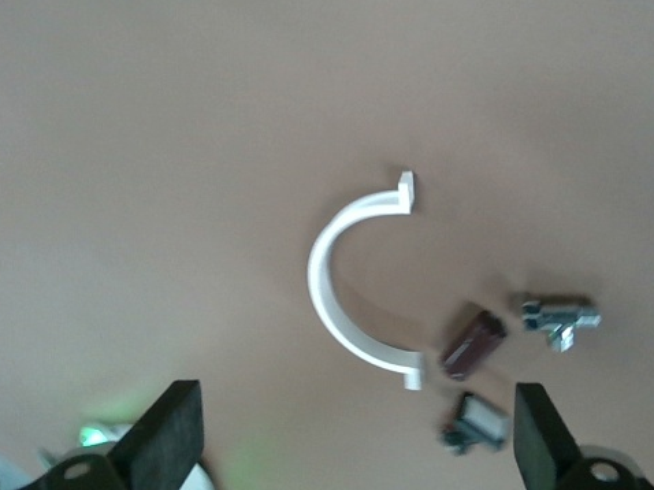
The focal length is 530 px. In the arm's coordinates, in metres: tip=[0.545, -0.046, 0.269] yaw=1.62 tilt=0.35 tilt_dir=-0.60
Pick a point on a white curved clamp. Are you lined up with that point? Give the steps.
White curved clamp: at (382, 204)
Going straight down, the gripper lands at: (451, 168)
Gap right in the image ≈ -0.053 m
Gap up in the image ≈ -0.028 m
Image right, in the arm's axes = (cos(yaw), sin(yaw)) = (cos(1.62), sin(1.62)) = (-0.049, 0.999)
Image up, in the arm's axes = (-sin(yaw), cos(yaw)) = (-0.999, -0.049)
Move = gap right × image right + gap up × image up = -0.053 × (-0.049, 0.999) + (-0.028) × (-0.999, -0.049) = (0.031, -0.052) m
Goal = tip + move = (0.545, -0.046) + (0.031, -0.052) = (0.576, -0.098) m
Distance to move = √(0.031² + (-0.052)²) = 0.061 m
Lined up (within 0.02 m)? 0.061 ≥ 0.02, so no
